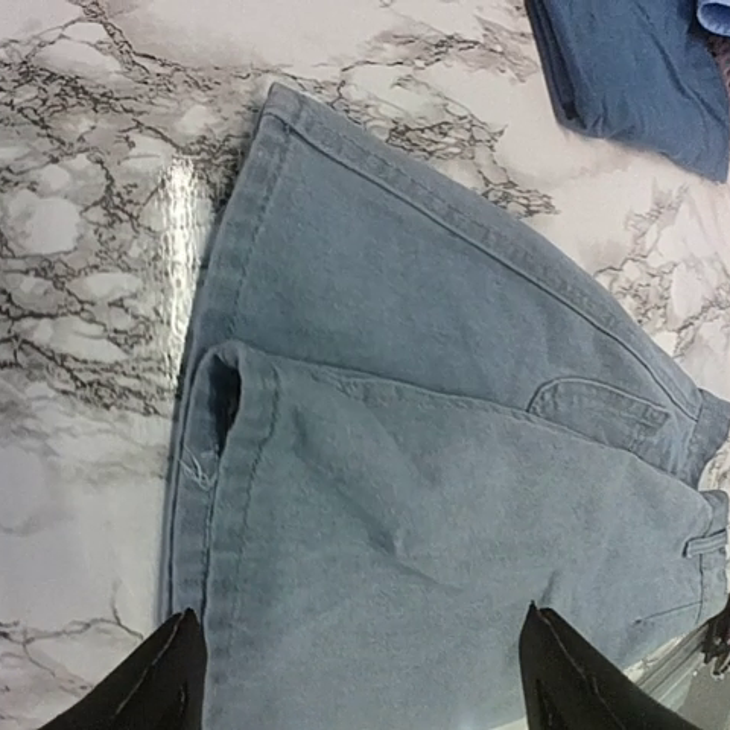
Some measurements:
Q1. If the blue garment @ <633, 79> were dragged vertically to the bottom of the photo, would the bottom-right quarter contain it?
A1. Yes

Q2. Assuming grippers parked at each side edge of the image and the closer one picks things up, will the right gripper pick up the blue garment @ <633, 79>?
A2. Yes

